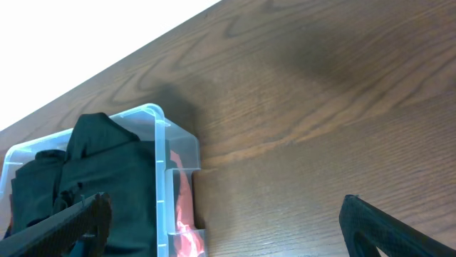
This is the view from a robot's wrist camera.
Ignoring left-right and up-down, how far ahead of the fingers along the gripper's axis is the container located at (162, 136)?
8.5 inches
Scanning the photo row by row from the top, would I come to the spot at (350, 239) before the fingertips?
No
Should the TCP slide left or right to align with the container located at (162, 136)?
Left
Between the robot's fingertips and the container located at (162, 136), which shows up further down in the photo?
The robot's fingertips
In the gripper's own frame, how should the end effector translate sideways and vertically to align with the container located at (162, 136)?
3.5 inches to the left and 2.9 inches down
